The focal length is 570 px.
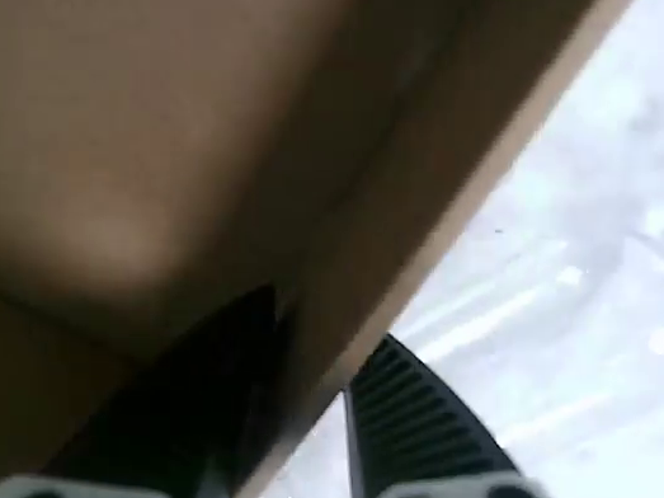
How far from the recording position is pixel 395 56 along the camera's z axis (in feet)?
0.392

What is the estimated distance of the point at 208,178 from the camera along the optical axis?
13.3cm

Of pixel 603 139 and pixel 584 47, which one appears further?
pixel 603 139

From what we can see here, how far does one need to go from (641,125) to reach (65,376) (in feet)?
0.494

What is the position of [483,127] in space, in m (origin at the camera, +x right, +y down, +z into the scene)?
(0.021, -0.017, 0.080)

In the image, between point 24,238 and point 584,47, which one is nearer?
point 584,47

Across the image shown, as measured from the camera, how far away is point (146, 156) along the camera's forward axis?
0.431 ft

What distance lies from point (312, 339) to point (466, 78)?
54 mm

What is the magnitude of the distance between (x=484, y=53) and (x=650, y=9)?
5.6 cm

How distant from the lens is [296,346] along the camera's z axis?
115mm

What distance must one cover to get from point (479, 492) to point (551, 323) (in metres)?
0.080

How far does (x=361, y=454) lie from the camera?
0.092 m

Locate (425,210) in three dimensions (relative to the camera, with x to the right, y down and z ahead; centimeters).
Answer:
(1.4, -0.6, 8.5)

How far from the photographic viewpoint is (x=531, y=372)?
15.4 centimetres

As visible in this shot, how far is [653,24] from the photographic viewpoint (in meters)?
0.124

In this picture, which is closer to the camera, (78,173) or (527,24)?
(527,24)

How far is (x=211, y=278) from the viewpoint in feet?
0.475
